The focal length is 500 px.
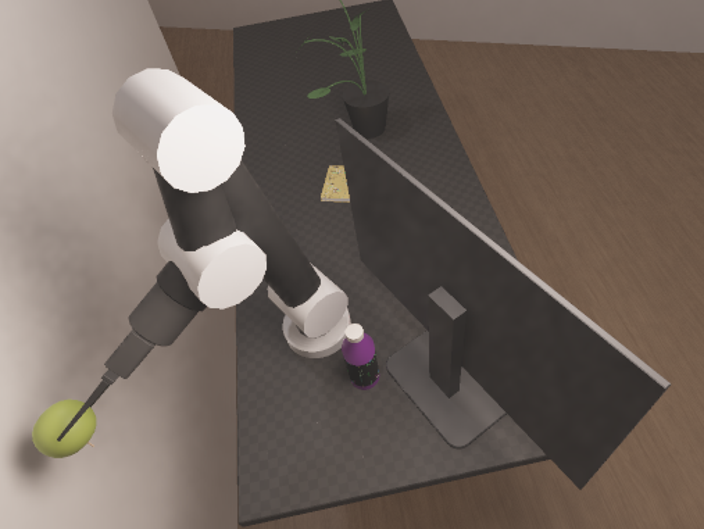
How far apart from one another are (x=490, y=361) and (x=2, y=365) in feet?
2.38

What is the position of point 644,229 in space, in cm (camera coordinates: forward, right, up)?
(219.0, 131.0, 15.5)

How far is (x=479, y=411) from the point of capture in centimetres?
88.6

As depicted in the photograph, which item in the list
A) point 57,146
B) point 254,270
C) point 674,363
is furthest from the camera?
point 674,363

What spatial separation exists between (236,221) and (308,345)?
382mm

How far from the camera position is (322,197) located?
1.28 metres

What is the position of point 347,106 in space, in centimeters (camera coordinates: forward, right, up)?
(135.2, -1.1, 42.8)

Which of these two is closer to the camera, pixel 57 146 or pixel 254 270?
pixel 254 270

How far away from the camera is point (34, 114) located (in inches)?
38.56

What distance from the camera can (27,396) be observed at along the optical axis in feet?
2.63

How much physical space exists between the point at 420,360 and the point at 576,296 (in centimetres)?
132.6

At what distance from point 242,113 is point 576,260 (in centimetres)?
150.3

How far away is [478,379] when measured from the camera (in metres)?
0.81

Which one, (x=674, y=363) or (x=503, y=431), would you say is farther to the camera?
(x=674, y=363)

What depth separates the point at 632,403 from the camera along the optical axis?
1.615 ft

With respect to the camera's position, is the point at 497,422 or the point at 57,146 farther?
the point at 57,146

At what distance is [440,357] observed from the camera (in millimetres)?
827

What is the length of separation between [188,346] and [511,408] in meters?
1.08

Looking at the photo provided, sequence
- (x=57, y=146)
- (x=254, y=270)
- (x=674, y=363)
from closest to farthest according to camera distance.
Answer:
(x=254, y=270), (x=57, y=146), (x=674, y=363)

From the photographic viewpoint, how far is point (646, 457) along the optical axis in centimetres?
161.5

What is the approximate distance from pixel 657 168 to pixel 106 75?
2405mm

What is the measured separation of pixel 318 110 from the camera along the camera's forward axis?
1.54m

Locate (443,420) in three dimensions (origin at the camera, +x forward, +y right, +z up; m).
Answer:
(0.885, 0.163, -0.277)
